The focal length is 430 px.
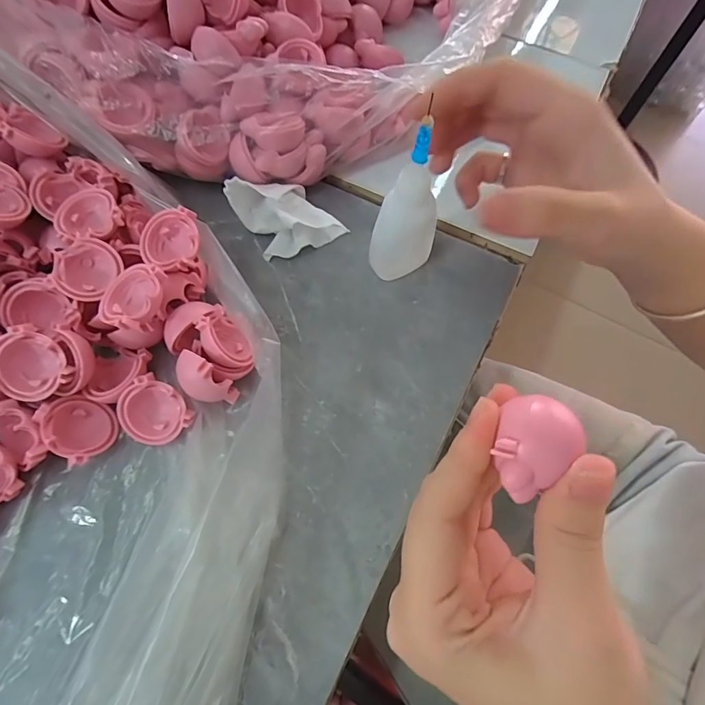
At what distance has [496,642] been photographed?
5.23 inches

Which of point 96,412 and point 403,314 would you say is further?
point 403,314

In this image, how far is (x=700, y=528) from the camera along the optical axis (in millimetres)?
283

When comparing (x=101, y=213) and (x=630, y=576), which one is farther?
(x=630, y=576)

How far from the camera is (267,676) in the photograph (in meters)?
0.172

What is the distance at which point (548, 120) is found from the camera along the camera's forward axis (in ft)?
0.630

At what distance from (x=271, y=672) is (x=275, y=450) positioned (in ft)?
0.283

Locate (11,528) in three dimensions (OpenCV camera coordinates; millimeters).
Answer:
(-147, 76, 188)

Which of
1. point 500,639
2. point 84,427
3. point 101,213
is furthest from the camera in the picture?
point 101,213

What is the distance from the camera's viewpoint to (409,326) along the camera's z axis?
23.5 cm

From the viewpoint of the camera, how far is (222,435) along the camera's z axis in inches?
7.98

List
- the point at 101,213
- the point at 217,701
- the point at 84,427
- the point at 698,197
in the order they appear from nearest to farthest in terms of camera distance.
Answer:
the point at 217,701, the point at 84,427, the point at 101,213, the point at 698,197

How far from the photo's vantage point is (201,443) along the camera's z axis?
0.203m

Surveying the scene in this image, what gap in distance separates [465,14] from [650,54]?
1.503 metres

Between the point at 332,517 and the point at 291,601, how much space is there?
3.7 centimetres

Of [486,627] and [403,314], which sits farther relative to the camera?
[403,314]

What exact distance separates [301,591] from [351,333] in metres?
0.123

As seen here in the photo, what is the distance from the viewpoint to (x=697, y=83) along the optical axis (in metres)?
1.392

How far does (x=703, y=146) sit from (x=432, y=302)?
1.880 meters

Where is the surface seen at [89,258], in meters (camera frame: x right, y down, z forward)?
(-0.127, -0.045, 0.209)

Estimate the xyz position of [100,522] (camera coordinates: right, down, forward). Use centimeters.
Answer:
(-11.1, 7.5, 19.1)

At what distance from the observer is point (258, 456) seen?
19.4cm

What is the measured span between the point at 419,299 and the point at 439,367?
0.137ft
